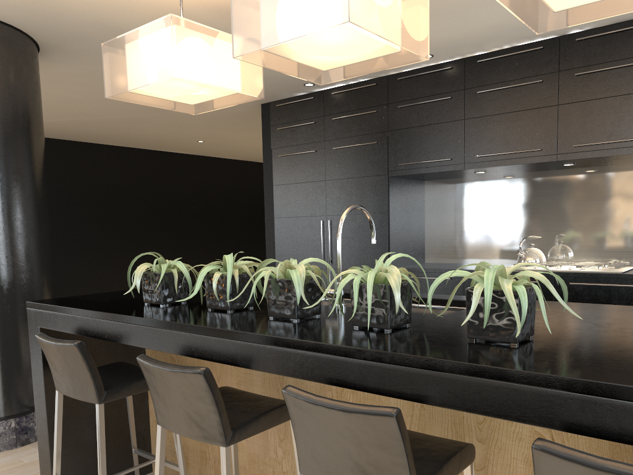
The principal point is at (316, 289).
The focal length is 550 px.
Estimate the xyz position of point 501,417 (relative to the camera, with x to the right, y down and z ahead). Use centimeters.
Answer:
(42, 29, 124)

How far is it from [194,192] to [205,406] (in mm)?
8128

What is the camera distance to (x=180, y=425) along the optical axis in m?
1.90

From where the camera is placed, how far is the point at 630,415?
1.07 meters

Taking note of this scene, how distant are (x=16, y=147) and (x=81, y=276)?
468cm

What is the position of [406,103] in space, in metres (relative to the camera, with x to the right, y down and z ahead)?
(0.78, -1.61, 4.72)

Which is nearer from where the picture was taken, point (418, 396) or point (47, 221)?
point (418, 396)

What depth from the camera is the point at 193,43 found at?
2365mm

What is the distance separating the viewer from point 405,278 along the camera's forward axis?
1684 mm

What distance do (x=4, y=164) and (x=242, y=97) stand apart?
1.75 m

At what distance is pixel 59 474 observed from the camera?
8.43 feet

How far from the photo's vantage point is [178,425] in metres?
1.91

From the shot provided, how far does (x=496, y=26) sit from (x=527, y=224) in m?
1.79

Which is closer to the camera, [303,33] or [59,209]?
[303,33]

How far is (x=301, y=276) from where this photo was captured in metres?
1.89

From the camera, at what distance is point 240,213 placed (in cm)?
1032

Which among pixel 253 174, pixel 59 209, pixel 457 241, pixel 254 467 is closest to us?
pixel 254 467

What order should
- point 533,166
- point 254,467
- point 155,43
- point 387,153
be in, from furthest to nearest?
point 387,153 → point 533,166 → point 254,467 → point 155,43

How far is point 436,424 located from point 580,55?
10.4 feet

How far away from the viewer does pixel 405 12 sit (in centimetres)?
200

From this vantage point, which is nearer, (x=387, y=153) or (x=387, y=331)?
(x=387, y=331)

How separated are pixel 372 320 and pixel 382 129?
11.6 ft

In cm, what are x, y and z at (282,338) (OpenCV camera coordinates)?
(-10, 15, 164)
